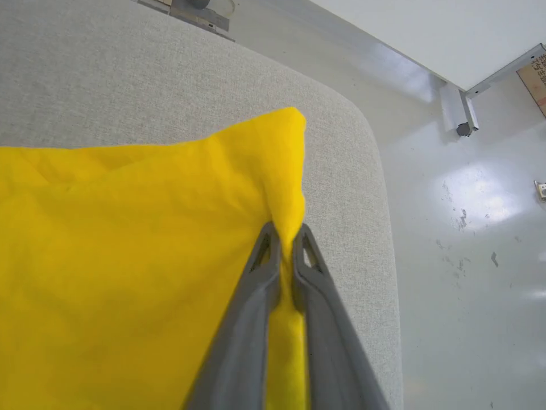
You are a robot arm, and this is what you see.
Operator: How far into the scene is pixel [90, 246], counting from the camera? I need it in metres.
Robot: 0.135
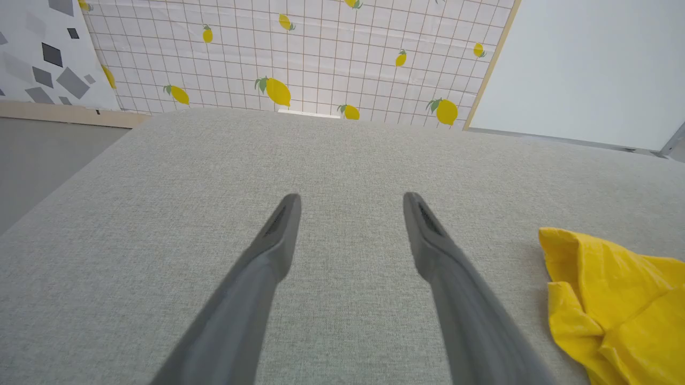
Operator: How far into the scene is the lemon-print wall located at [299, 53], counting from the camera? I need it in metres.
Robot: 0.796
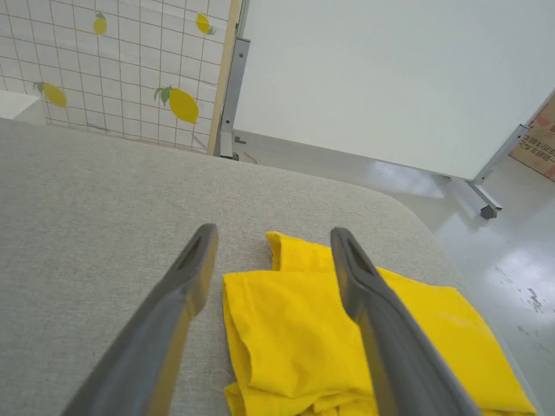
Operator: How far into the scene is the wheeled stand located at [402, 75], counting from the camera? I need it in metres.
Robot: 0.954
